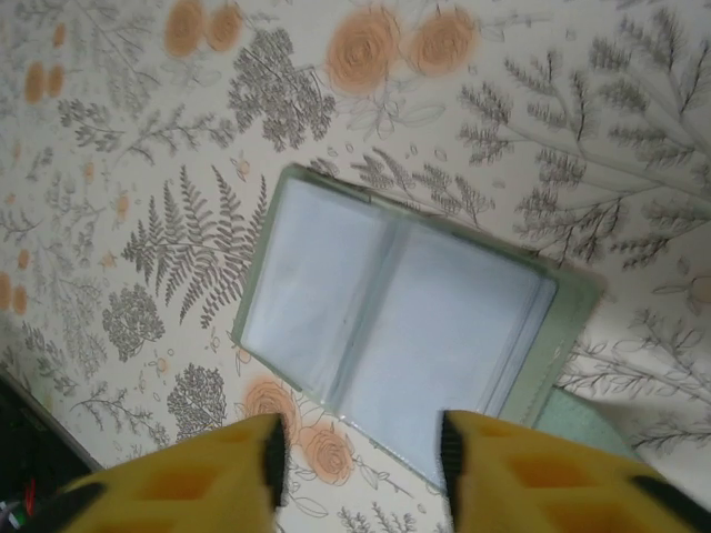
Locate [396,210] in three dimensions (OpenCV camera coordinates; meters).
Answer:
(0.017, -0.025, 0.193)

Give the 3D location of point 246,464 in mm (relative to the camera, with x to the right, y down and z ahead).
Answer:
(-18, 31, 67)

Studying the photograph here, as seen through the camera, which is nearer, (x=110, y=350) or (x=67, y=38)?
(x=110, y=350)

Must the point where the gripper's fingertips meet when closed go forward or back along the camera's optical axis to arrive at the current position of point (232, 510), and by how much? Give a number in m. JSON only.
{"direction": "back", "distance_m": 0.036}

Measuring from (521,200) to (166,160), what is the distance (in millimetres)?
232

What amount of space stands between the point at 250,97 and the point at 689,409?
0.248 m

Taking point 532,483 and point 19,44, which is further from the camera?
point 19,44

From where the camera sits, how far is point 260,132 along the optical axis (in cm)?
24.5

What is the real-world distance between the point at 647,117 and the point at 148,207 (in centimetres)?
28.8

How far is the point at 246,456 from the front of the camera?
0.070 metres

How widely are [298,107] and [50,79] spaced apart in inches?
11.60

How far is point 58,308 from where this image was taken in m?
0.364

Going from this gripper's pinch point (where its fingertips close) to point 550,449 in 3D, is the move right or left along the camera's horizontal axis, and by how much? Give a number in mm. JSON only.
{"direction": "right", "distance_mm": 31}

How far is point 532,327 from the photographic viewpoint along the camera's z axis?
16.3 cm

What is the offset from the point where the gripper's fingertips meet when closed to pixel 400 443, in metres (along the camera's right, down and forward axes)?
(0.017, 0.042, 0.097)

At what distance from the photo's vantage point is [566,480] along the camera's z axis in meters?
0.070

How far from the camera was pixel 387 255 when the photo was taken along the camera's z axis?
0.633ft

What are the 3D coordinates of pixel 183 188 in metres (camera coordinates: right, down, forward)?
(-0.113, -0.050, 0.279)

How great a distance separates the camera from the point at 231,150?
0.841 feet

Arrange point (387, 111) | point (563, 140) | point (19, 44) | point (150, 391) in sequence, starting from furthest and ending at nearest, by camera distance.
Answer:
point (19, 44), point (150, 391), point (387, 111), point (563, 140)

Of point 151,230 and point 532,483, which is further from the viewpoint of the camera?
point 151,230

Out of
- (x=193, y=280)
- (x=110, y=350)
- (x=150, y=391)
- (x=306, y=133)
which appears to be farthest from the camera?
(x=110, y=350)

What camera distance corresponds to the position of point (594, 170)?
15.7 cm

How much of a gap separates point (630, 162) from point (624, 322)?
5.6cm

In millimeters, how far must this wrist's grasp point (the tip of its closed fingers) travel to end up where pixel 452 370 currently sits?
93

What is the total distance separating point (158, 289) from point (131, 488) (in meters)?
0.252

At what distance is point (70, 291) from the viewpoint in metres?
0.353
